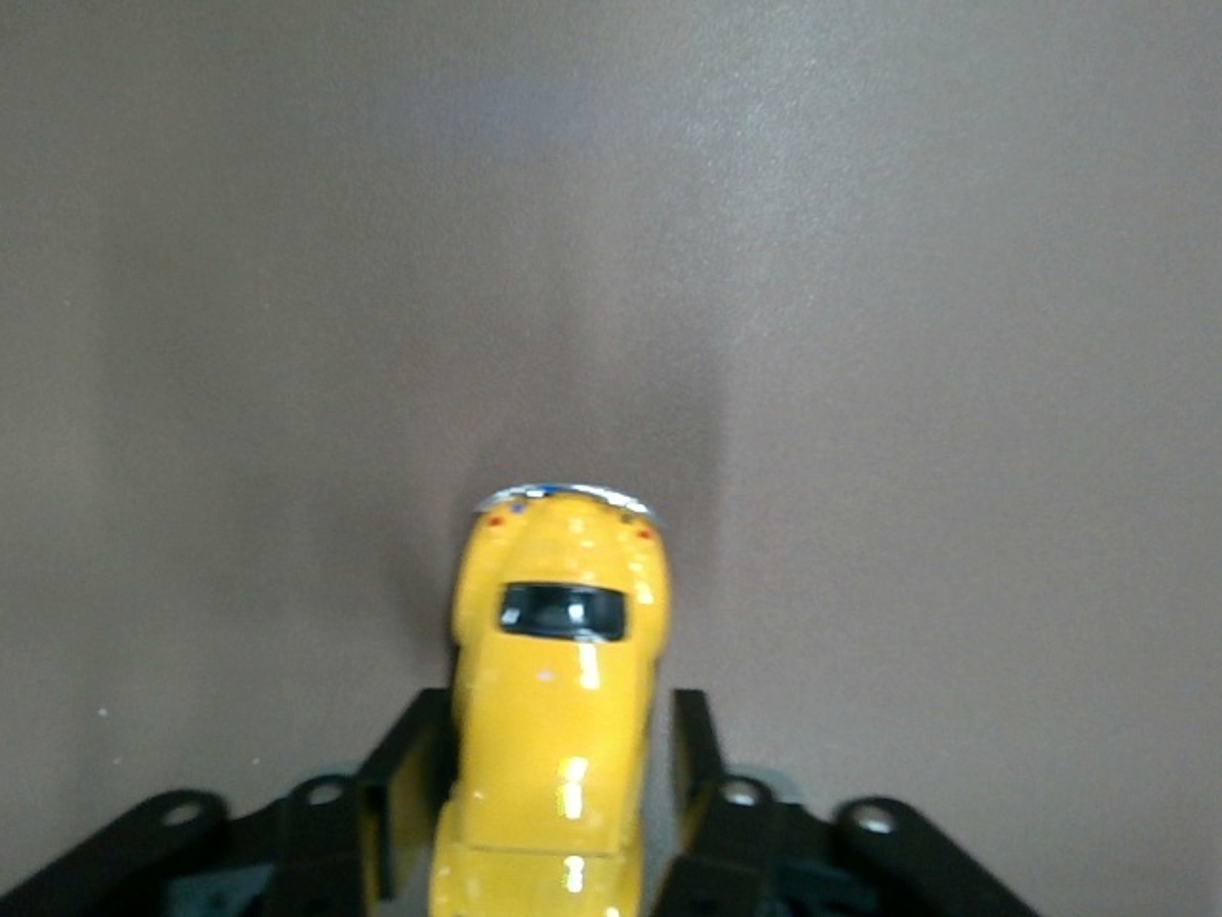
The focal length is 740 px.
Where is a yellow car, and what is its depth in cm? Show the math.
Location: (562, 597)
Opposite edges: (455, 696), (647, 712)
Apparent size = √((647 - 455)² + (712 - 696)²) = 193 px
Physical size ≈ 3.7 cm
Depth = focal length × physical size / apparent size = 740 × 3.7 / 193 = 14.2 cm
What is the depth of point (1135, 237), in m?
0.18
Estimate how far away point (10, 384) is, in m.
0.16
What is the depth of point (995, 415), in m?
0.18
